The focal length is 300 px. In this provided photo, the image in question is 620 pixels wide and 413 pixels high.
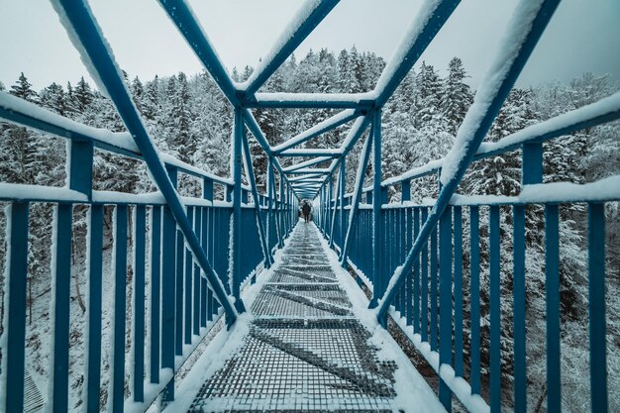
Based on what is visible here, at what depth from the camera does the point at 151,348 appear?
144 cm

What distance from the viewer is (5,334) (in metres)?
0.79

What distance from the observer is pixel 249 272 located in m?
3.75

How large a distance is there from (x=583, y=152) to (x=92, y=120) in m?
29.8

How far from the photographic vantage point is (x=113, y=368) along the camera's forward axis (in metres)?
1.19

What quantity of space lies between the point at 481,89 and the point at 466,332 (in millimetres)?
15917

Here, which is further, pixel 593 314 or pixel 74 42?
pixel 74 42

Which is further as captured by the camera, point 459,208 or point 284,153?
point 284,153

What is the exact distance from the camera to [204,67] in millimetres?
2170

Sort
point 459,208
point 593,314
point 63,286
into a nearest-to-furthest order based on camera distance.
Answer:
point 593,314
point 63,286
point 459,208

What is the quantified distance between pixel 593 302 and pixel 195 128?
29.8 m

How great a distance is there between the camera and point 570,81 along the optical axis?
65.6 ft

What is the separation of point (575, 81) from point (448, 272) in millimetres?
25880

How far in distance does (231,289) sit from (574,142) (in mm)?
17538

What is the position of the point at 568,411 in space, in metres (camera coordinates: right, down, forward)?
(10.25, 8.12, 11.77)

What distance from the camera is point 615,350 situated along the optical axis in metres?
10.4

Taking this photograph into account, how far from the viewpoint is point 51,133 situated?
91 centimetres

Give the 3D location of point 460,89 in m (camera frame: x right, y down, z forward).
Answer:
(11.21, -8.73, 22.22)

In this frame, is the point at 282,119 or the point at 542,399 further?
the point at 282,119

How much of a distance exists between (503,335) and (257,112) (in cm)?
2407

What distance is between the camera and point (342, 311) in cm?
298

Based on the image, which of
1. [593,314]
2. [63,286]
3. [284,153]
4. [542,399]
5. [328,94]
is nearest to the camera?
[593,314]

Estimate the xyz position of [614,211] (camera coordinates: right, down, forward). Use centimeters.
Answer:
(229, 4, 224)
